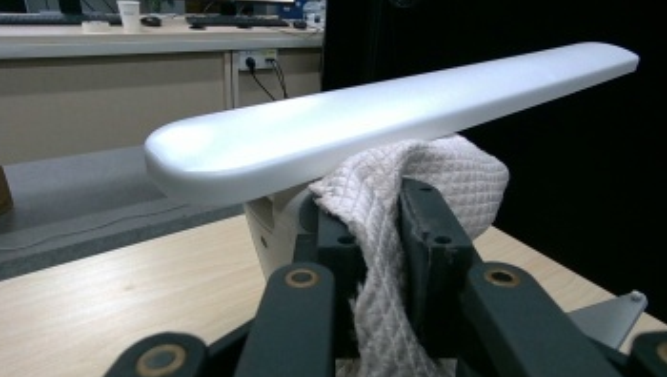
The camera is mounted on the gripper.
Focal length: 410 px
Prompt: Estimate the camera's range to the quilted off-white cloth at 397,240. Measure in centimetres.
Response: 9.4

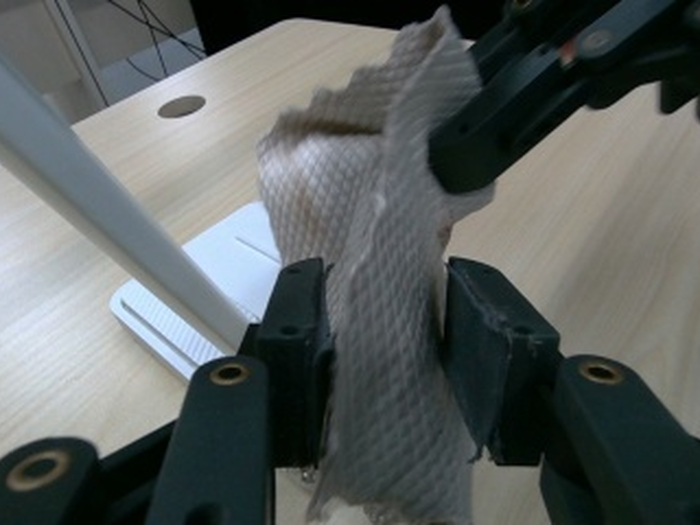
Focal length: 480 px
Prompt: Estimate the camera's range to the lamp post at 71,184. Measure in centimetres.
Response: 8.6

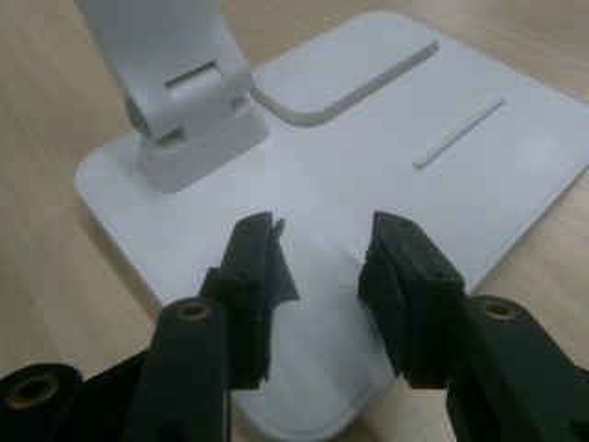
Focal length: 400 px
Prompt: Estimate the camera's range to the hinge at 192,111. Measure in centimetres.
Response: 12.2

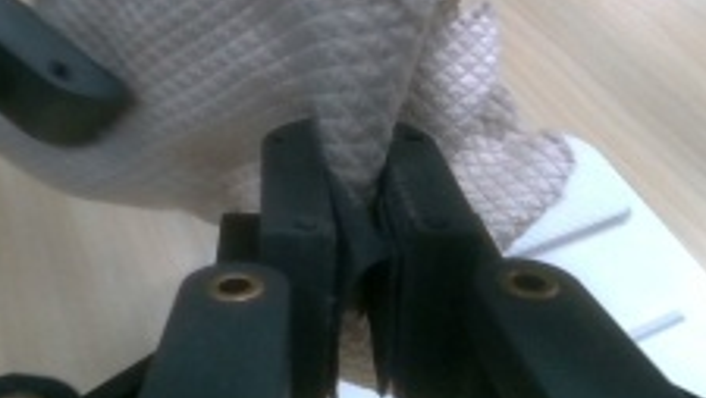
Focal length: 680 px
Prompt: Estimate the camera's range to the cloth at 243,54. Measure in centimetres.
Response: 10.4

